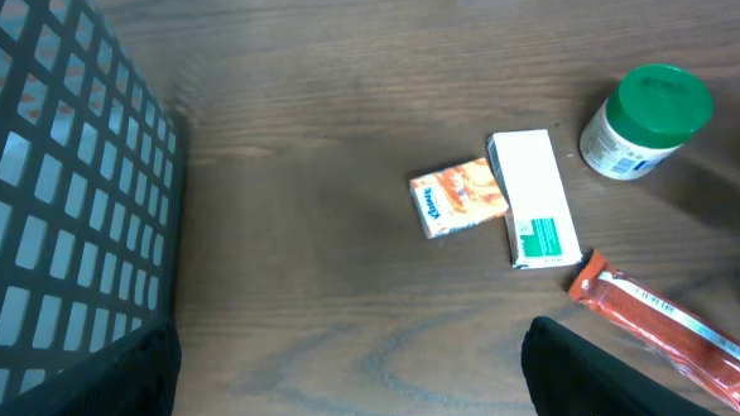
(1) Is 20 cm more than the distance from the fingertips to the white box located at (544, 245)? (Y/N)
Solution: N
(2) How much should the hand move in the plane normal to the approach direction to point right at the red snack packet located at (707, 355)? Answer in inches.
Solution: right by 10.5 in, down by 6.7 in
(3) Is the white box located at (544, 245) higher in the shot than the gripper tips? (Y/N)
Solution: Y
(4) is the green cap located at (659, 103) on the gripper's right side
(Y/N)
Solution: Y
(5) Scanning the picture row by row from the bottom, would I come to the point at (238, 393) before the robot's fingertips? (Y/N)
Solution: Y
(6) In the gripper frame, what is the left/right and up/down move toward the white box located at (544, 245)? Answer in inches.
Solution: right by 6.4 in, down by 4.6 in
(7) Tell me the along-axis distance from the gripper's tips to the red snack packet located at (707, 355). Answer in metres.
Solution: 0.149 m
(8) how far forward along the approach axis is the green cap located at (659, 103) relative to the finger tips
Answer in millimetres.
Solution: 243 mm
